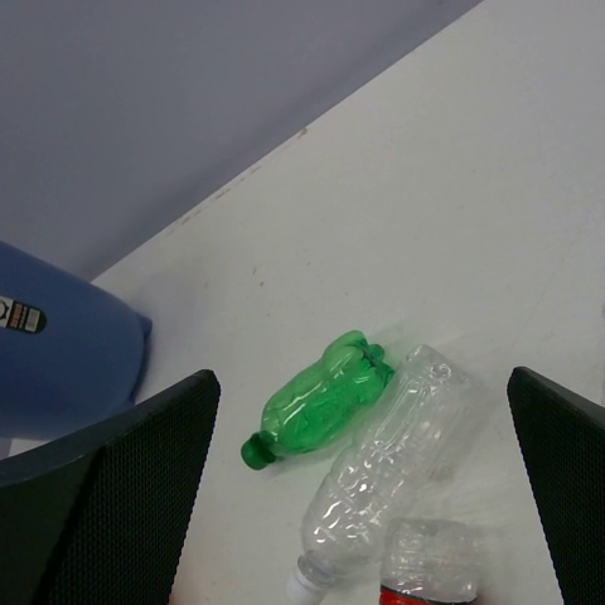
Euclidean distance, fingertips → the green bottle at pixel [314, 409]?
10.6 inches
